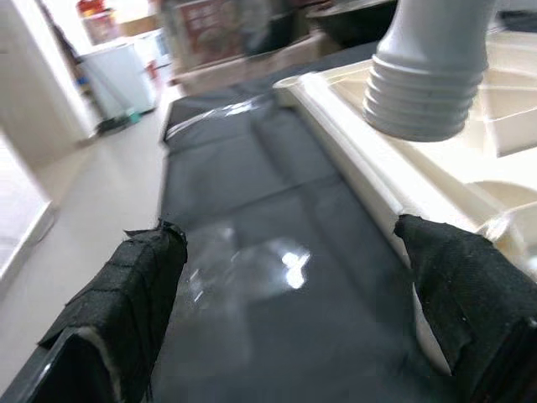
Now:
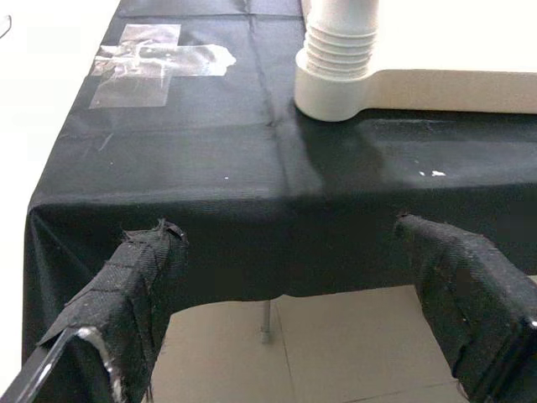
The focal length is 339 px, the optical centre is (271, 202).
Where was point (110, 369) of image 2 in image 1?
on the gripper
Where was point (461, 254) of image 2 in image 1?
on the gripper
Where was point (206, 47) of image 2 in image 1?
[269, 246]
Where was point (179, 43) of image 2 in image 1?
[237, 248]
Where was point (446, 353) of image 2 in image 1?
on the gripper
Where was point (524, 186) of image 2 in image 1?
out of view
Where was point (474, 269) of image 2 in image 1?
on the gripper
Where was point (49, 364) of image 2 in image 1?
on the gripper
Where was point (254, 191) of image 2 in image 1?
out of view
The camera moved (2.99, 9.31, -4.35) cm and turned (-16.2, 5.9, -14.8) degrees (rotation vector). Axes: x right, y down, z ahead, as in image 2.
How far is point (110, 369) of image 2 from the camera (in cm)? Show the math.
Match in image 1: it moves with the camera, so can't triangulate
Depth ≈ 6.1 cm
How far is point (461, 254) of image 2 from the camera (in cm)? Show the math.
Match in image 1: it moves with the camera, so can't triangulate
Depth ≈ 7.3 cm
